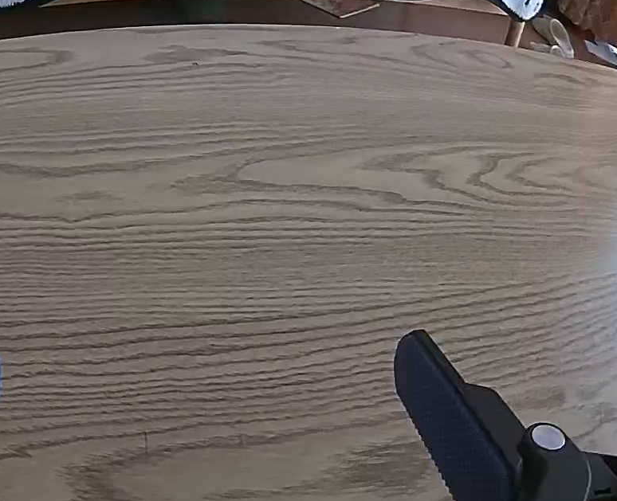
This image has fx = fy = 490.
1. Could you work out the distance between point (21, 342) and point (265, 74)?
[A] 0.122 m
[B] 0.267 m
B
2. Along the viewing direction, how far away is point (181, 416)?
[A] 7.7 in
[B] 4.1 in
A
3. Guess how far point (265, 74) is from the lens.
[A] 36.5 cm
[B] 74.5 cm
A
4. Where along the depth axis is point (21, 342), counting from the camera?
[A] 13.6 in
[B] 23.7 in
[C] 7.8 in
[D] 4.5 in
C
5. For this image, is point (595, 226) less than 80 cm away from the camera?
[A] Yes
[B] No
A
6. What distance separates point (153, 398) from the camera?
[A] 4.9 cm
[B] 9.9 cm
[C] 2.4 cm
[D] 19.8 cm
D
